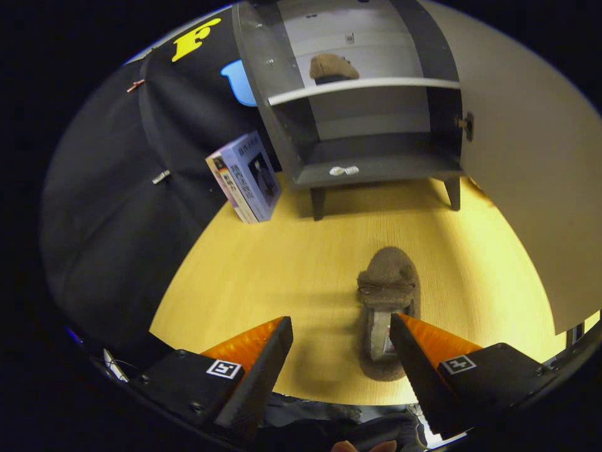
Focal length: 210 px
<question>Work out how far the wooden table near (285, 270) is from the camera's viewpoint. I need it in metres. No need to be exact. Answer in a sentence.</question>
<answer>The wooden table near (285, 270) has a depth from the camera of 0.44 m.</answer>
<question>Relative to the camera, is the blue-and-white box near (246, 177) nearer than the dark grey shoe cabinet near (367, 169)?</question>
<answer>No.</answer>
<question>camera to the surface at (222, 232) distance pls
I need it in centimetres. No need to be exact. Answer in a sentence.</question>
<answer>The surface at (222, 232) sits 65 cm from the camera.</answer>
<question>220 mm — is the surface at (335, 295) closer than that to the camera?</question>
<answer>No.</answer>
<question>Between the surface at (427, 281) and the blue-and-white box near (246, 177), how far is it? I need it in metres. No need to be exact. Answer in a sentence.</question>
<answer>Between the blue-and-white box near (246, 177) and the surface at (427, 281), the distance is 0.48 m.</answer>
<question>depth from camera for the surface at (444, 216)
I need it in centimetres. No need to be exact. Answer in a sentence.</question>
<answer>In camera coordinates, the surface at (444, 216) has a depth of 38 cm.</answer>
